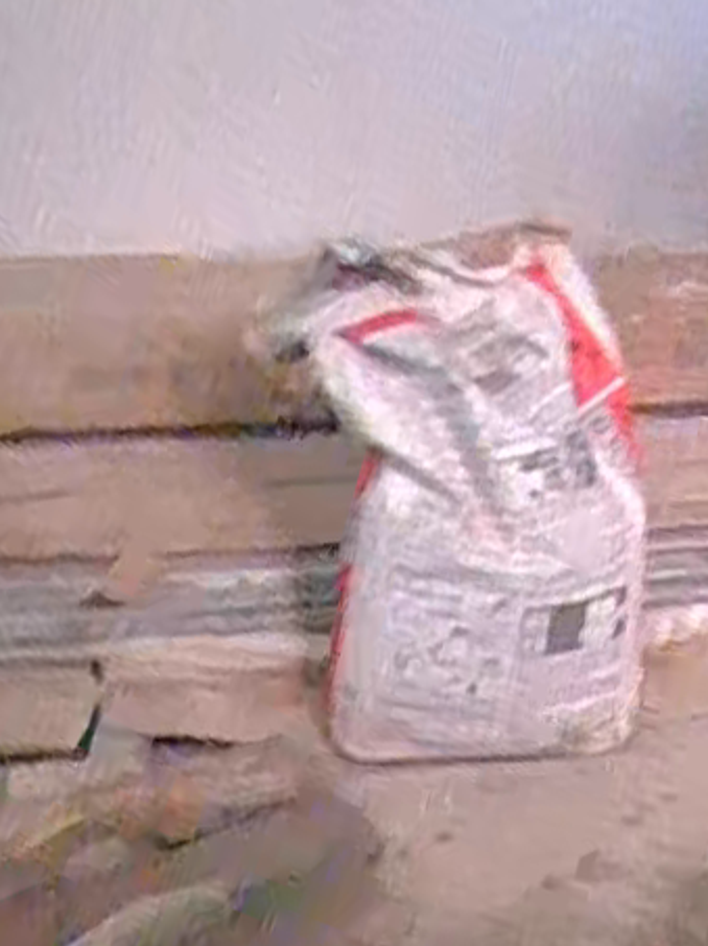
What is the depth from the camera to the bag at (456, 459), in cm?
102.3
